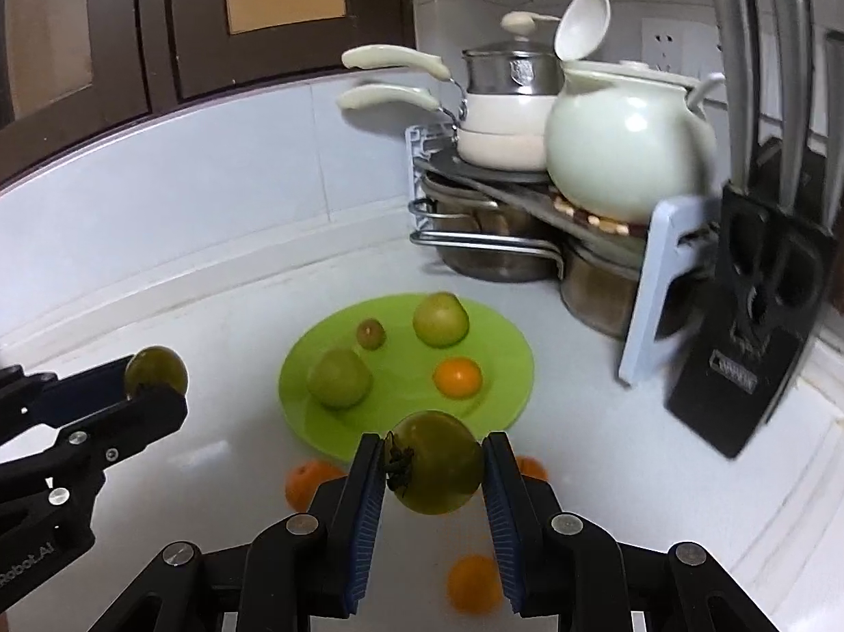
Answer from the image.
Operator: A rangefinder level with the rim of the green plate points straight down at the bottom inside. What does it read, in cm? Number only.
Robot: 1.5
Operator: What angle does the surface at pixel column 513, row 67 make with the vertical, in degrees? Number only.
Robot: 8
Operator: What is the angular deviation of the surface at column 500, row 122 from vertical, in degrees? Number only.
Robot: 17
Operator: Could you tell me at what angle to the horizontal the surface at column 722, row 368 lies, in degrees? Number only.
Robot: 81
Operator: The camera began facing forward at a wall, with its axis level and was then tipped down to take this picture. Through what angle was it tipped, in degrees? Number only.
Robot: 34
